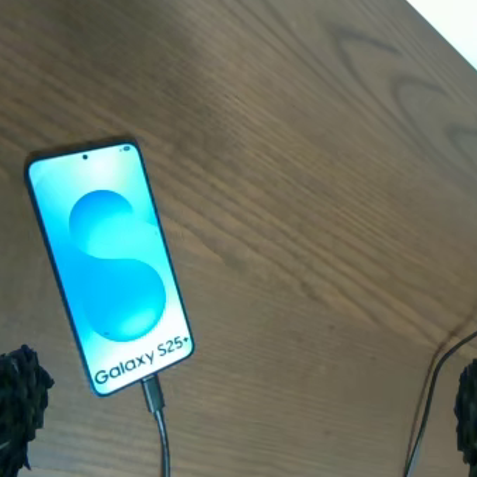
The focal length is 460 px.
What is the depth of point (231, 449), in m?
0.351
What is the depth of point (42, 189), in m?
0.281
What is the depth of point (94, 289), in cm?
29.4
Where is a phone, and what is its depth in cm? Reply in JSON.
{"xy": [86, 180], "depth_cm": 29.5}
